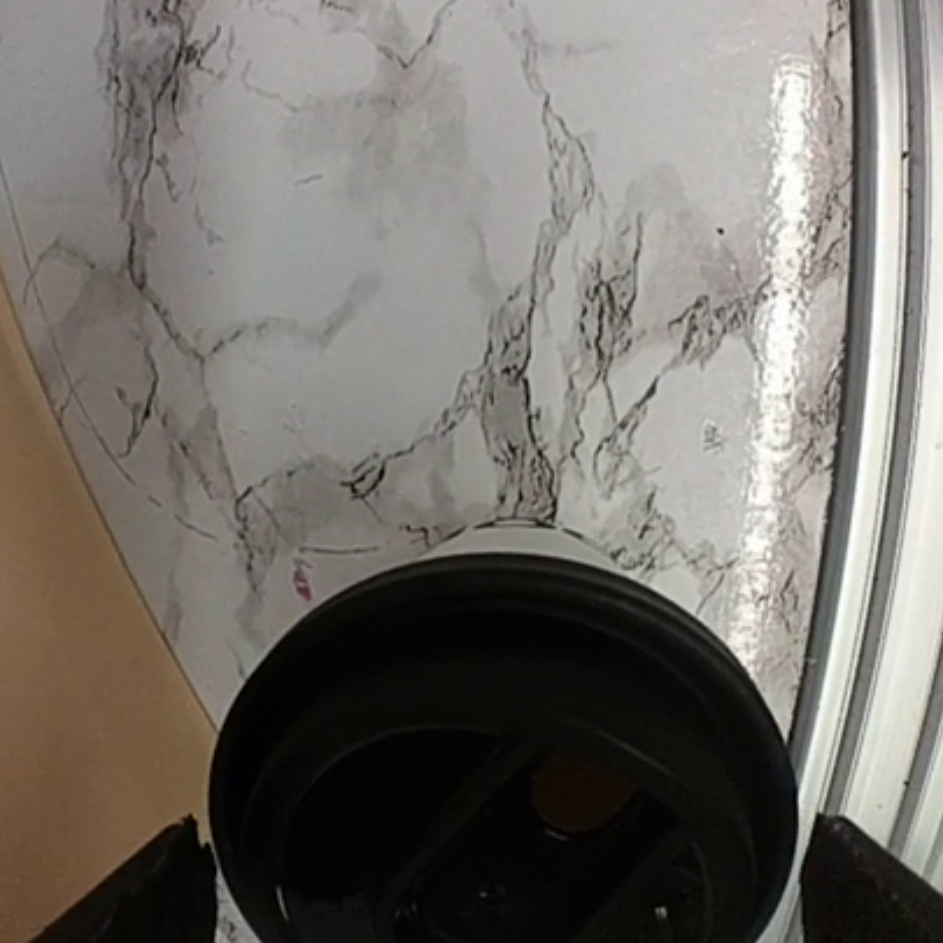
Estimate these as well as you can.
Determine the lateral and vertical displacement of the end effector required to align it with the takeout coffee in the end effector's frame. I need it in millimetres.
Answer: Right: 0 millimetres; up: 16 millimetres.
